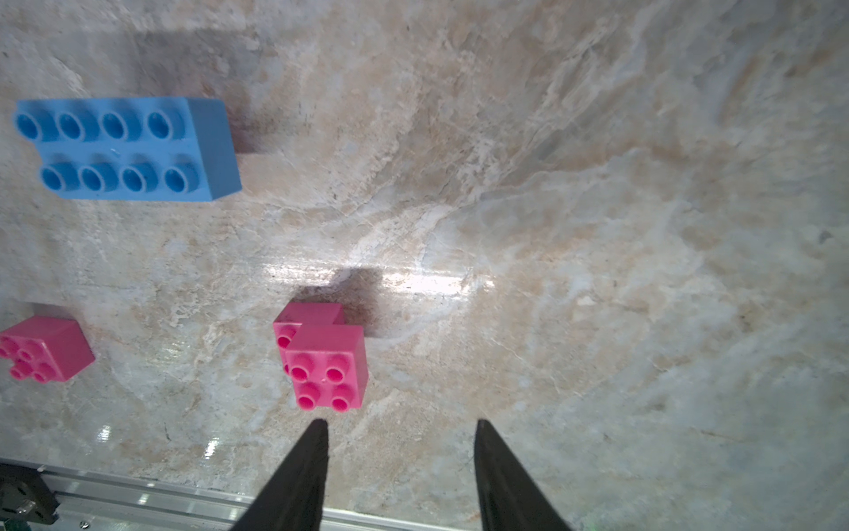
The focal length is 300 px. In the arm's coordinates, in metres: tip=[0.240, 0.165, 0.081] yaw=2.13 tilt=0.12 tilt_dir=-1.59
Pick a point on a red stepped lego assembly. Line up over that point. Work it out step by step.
Red stepped lego assembly: pixel (323, 345)
Spot straight below the gripper: (421, 311)
Offset right in the image ≈ -0.043 m
Offset up in the image ≈ 0.002 m
Image right, in the arm's axes = (cos(yaw), sin(yaw)) = (cos(2.13), sin(2.13)) = (-0.531, 0.848)
Image up, in the arm's axes = (-sin(yaw), cos(yaw)) = (-0.848, -0.531)
Move = offset right × image right + offset up × image up = -0.043 × (-0.531, 0.848) + 0.002 × (-0.848, -0.531) = (0.021, -0.038) m
Goal = tip + move = (0.240, 0.165) + (0.021, -0.038) = (0.261, 0.127) m
Distance to move = √(0.021² + (-0.038)²) = 0.043 m
Lined up already (within 0.02 m)? 0.043 ≥ 0.02, so no
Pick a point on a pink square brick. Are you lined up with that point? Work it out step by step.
Pink square brick: pixel (299, 314)
Spot straight below the gripper: (421, 311)
Offset right in the image ≈ -0.064 m
Offset up in the image ≈ 0.001 m
Image right, in the arm's axes = (cos(yaw), sin(yaw)) = (cos(2.13), sin(2.13)) = (-0.531, 0.848)
Image up, in the arm's axes = (-sin(yaw), cos(yaw)) = (-0.848, -0.531)
Move = offset right × image right + offset up × image up = -0.064 × (-0.531, 0.848) + 0.001 × (-0.848, -0.531) = (0.033, -0.055) m
Goal = tip + move = (0.240, 0.165) + (0.033, -0.055) = (0.273, 0.110) m
Distance to move = √(0.033² + (-0.055)²) = 0.064 m
Lined up (within 0.02 m)? 0.064 ≥ 0.02, so no
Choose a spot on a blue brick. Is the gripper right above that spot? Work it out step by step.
Blue brick: pixel (122, 148)
Spot straight below the gripper: (421, 311)
Offset right in the image ≈ -0.104 m
Offset up in the image ≈ 0.078 m
Image right, in the arm's axes = (cos(yaw), sin(yaw)) = (cos(2.13), sin(2.13)) = (-0.531, 0.848)
Image up, in the arm's axes = (-sin(yaw), cos(yaw)) = (-0.848, -0.531)
Move = offset right × image right + offset up × image up = -0.104 × (-0.531, 0.848) + 0.078 × (-0.848, -0.531) = (-0.011, -0.130) m
Goal = tip + move = (0.240, 0.165) + (-0.011, -0.130) = (0.229, 0.035) m
Distance to move = √((-0.011)² + (-0.130)²) = 0.130 m
Lined up (within 0.02 m)? 0.130 ≥ 0.02, so no
